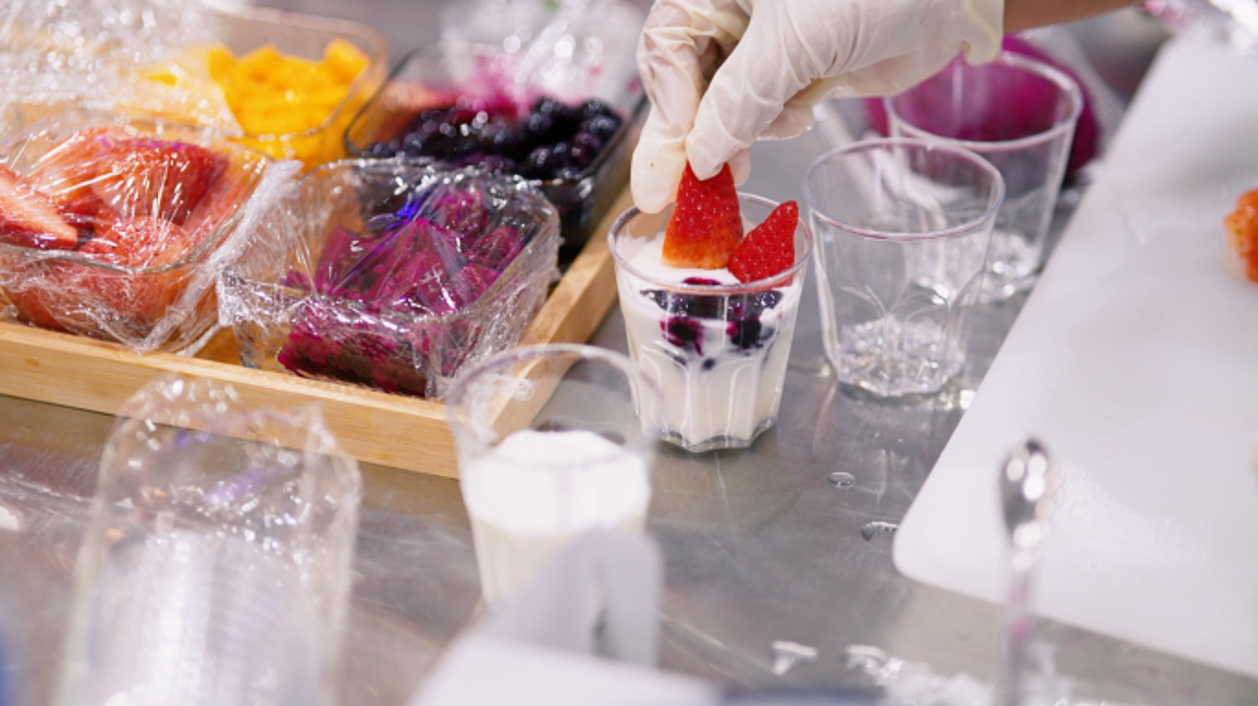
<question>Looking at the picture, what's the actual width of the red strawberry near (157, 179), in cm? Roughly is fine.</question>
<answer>3cm.</answer>
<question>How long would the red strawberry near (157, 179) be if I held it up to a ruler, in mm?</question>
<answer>50mm.</answer>
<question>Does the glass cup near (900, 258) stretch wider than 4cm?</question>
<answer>Yes.</answer>
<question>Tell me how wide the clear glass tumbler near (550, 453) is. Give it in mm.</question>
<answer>71mm.</answer>
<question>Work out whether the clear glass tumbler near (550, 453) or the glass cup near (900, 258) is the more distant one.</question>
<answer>The glass cup.</answer>
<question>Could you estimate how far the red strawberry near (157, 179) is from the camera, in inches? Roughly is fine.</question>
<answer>25in.</answer>
